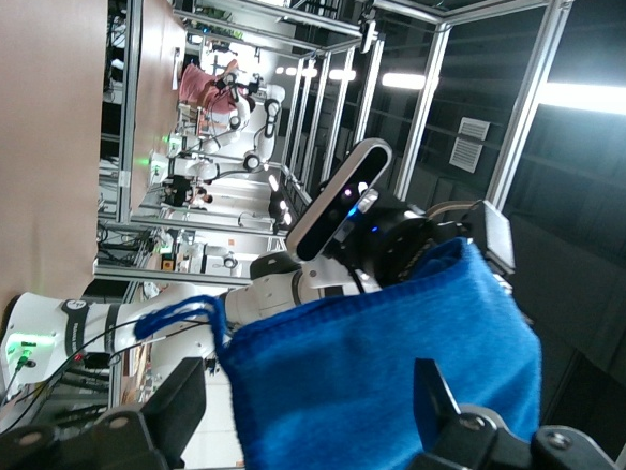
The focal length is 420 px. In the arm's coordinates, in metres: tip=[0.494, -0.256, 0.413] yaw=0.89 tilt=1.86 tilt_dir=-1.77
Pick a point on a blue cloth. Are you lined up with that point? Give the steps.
Blue cloth: at (318, 371)
Spot straight below the gripper: (309, 388)
Offset right in the image ~ -0.003 m
Offset up in the image ~ -0.006 m (measured parallel to the ground, though from here the point appears above the landing spot)
Image right, in the arm's axes = (cos(yaw), sin(yaw)) = (cos(0.89), sin(0.89)) = (0.629, 0.777)
Image up, in the arm's axes = (-sin(yaw), cos(yaw)) = (-0.777, 0.629)
Move = offset right * image right + offset up * image up = -0.003 * (0.629, 0.777) + (-0.006) * (-0.777, 0.629) = (0.003, -0.006) m
Goal = tip + move = (0.494, -0.256) + (0.003, -0.006) = (0.497, -0.262) m
Distance to move = sqrt(0.003**2 + (-0.006)**2) = 0.007 m
Lined up (within 0.02 m)? 0.007 < 0.02, so yes
